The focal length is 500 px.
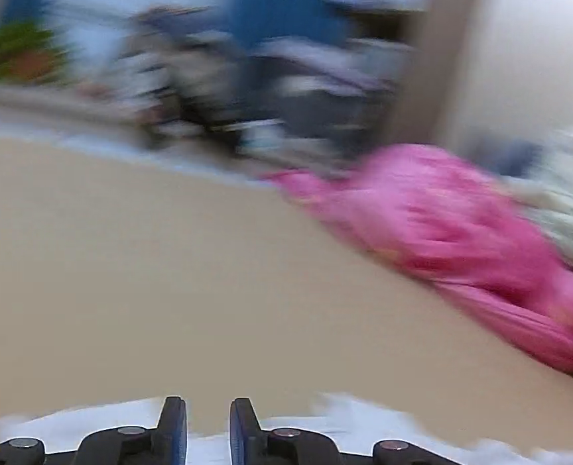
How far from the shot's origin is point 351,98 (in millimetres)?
2273

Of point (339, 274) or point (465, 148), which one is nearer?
point (339, 274)

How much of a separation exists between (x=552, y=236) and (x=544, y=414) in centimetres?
59.8

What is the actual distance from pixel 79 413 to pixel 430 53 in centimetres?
237.8

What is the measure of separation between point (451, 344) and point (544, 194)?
657mm

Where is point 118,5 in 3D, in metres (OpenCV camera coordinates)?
(-0.809, -1.187, 2.256)

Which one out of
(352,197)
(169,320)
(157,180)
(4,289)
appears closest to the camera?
(4,289)

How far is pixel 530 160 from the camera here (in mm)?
1624

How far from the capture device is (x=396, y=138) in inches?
93.31

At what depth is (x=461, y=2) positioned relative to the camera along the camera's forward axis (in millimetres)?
2238

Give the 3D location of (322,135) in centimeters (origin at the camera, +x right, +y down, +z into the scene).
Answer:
(17.6, -45.7, 231.4)

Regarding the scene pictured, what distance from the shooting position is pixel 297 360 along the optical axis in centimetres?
58.6

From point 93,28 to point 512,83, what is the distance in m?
2.06

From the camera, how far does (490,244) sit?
1.16 metres

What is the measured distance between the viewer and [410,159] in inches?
58.74

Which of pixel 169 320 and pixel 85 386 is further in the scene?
pixel 169 320

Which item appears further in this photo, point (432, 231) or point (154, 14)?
point (154, 14)

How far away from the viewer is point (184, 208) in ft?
3.38

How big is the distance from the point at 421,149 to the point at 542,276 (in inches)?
23.60

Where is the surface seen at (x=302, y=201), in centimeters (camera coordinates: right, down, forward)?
(5.1, -9.9, 155.5)

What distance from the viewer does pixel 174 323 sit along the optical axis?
0.56 meters

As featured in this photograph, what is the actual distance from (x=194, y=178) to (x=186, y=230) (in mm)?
488

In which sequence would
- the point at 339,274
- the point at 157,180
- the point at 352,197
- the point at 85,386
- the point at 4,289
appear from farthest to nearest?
the point at 352,197
the point at 157,180
the point at 339,274
the point at 4,289
the point at 85,386
